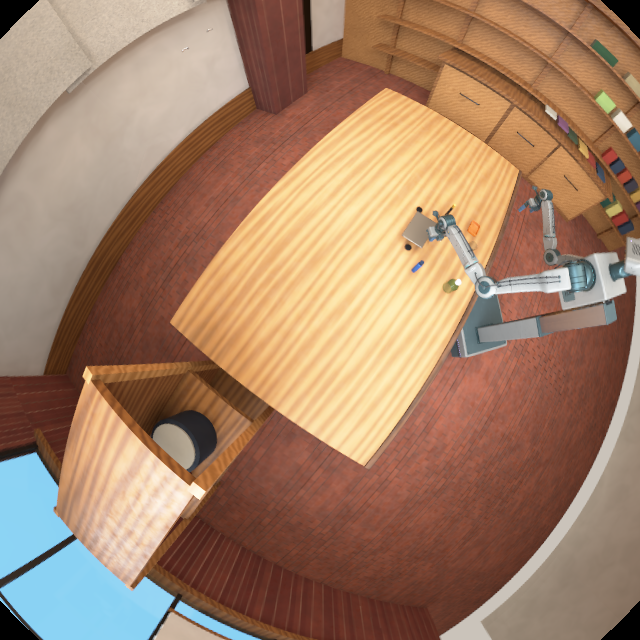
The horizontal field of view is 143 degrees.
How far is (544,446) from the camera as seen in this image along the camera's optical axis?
5.844 ft

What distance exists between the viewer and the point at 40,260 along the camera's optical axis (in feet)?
3.813

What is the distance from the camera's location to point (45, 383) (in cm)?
150.5

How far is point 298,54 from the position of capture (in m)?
1.660

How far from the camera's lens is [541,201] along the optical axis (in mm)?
964

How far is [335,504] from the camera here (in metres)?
1.778

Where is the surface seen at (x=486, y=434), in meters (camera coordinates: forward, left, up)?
(1.829, -1.515, -1.041)

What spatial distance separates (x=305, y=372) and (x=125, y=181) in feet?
7.495

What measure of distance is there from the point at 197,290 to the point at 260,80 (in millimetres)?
2382

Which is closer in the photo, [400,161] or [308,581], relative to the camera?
[400,161]

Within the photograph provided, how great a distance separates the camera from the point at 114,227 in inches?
69.88

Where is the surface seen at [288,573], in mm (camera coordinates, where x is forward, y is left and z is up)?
(1623, 309, -2488)

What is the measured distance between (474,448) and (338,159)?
253.4 centimetres

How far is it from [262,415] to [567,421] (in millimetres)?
3280

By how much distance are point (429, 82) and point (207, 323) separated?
3993mm

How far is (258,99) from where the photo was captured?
6.874 ft

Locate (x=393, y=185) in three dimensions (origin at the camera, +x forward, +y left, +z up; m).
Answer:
(1.332, -0.435, 0.796)

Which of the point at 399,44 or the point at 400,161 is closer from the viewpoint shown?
the point at 400,161

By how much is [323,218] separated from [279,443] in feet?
5.420

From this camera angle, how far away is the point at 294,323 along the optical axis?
123.9cm

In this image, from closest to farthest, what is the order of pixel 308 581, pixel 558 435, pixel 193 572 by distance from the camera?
1. pixel 193 572
2. pixel 308 581
3. pixel 558 435

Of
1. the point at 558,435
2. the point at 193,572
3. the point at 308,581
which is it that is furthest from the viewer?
the point at 558,435

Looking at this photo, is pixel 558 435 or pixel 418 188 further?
pixel 558 435
